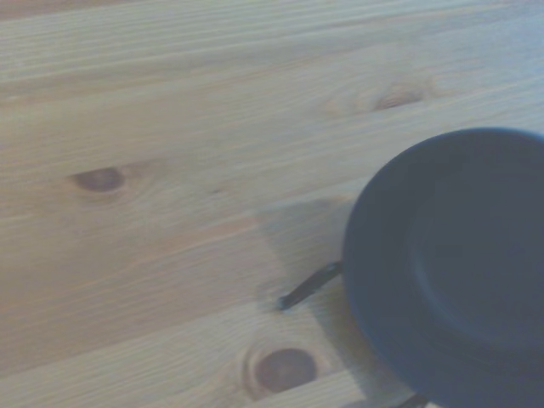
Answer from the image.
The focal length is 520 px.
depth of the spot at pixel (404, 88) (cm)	33.3
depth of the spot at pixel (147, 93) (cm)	30.3
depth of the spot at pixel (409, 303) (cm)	26.9
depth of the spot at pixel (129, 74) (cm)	30.5
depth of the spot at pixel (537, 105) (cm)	34.6
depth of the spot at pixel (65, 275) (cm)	26.2
